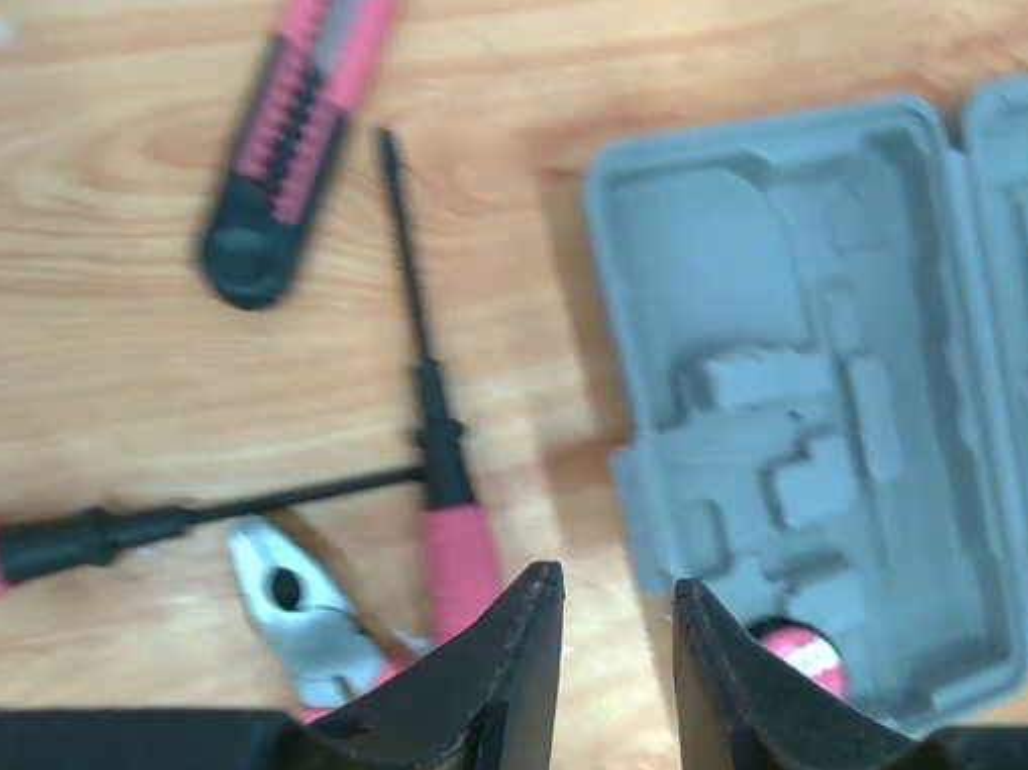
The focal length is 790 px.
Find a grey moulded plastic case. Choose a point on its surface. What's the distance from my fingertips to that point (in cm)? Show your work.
Where the fingertips would meet: pixel (614, 588), depth: about 14.9 cm
Grey moulded plastic case: pixel (940, 380), depth: about 26.8 cm
Forward = object depth - fingertip depth = 26.8 - 14.9 = 11.9 cm
Right of the fingertips: about 11.0 cm
Down from the fingertips: about -5.6 cm
Distance = sqrt(forward^2 + right^2 + down^2) = sqrt(11.9^2 + 11.0^2 + (-5.6)^2) = 17.1 cm
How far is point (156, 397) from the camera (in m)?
0.211
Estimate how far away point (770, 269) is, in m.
0.253
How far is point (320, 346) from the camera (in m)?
0.222
